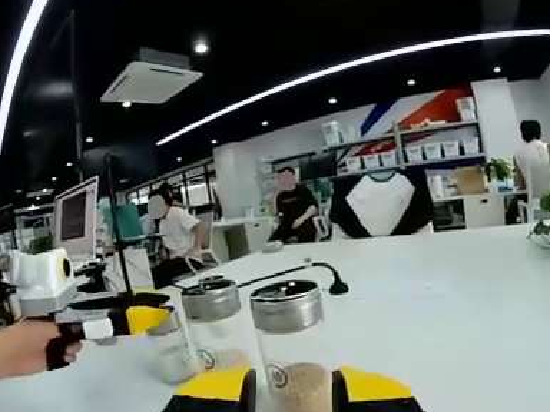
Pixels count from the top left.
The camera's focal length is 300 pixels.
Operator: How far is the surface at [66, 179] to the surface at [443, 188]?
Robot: Around 5.74 m.
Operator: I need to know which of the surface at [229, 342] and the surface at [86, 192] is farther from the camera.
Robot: The surface at [86, 192] is deeper.
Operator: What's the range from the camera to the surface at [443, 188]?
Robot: The camera is 3.05 m from the surface at [443, 188].
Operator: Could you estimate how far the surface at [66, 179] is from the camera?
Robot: Estimated at 4.39 m.
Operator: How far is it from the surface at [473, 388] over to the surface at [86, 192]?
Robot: I get 1.00 m.
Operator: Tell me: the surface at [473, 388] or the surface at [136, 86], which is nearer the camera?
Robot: The surface at [473, 388], I think.
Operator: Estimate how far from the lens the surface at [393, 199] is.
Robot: About 1.26 m.
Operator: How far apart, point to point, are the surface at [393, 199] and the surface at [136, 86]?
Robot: 3.05 m
